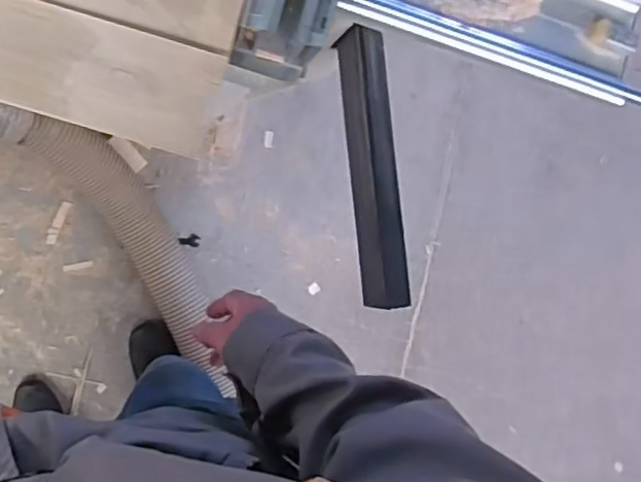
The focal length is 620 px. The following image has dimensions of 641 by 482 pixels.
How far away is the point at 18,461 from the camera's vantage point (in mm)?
438

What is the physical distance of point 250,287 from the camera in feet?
4.465

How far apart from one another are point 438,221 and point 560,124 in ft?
1.192

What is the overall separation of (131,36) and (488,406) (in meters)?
1.262

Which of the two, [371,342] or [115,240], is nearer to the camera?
[115,240]

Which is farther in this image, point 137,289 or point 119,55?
point 137,289

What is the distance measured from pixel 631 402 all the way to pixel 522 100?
2.481 feet

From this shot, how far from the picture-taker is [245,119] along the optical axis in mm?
1377

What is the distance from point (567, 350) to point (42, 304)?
121.8cm

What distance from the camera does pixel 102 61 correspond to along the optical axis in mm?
504

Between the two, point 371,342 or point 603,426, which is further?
point 603,426

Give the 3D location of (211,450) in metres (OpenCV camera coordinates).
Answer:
(-0.083, 0.157, 0.462)

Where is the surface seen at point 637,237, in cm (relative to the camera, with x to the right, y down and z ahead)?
(74.6, -1.0, 166.1)

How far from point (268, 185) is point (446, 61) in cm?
49.2

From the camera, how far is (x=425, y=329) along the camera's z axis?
149.7cm

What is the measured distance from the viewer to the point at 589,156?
161.3 centimetres

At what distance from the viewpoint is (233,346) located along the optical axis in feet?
1.964

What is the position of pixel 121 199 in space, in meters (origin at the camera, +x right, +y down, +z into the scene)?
(-0.408, -0.086, 1.224)

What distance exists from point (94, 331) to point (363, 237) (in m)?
0.618

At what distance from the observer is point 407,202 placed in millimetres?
1540

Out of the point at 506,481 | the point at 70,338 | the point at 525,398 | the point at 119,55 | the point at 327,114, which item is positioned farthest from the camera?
the point at 525,398

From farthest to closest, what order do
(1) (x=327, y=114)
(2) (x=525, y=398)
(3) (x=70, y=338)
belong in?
(2) (x=525, y=398) → (1) (x=327, y=114) → (3) (x=70, y=338)

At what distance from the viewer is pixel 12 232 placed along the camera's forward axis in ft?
3.960
